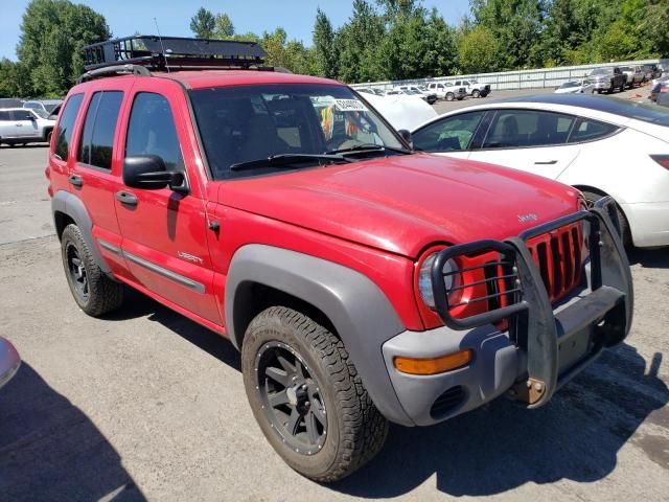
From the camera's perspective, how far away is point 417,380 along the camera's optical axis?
2186 mm

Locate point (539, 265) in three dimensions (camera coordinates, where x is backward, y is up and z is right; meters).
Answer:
(-2.60, -0.06, 0.94)

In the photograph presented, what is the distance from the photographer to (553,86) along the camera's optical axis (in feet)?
168

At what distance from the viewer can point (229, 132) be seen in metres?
3.32

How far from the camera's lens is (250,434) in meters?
3.19

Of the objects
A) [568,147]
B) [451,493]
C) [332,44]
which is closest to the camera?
[451,493]

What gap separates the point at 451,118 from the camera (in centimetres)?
641

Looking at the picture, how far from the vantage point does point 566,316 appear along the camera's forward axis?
102 inches

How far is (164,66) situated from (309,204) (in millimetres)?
2497

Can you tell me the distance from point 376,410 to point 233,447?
3.34ft

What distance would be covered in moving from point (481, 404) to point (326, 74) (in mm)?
75895

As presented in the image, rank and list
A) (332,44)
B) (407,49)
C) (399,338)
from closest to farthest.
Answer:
(399,338)
(407,49)
(332,44)

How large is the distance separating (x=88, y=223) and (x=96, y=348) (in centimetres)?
97

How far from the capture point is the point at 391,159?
355 centimetres

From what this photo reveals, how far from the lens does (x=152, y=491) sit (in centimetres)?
279

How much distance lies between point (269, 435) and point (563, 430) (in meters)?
1.58

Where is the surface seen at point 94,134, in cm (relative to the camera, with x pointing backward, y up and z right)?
(-432, 88, -181)

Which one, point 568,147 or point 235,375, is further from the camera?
point 568,147

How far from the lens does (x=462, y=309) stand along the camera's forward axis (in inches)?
91.9

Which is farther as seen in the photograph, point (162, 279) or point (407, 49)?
point (407, 49)

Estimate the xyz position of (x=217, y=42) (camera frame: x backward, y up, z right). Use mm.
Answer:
(-5086, 1859, -1039)

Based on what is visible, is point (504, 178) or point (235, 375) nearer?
point (504, 178)

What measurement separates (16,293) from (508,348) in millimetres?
5318
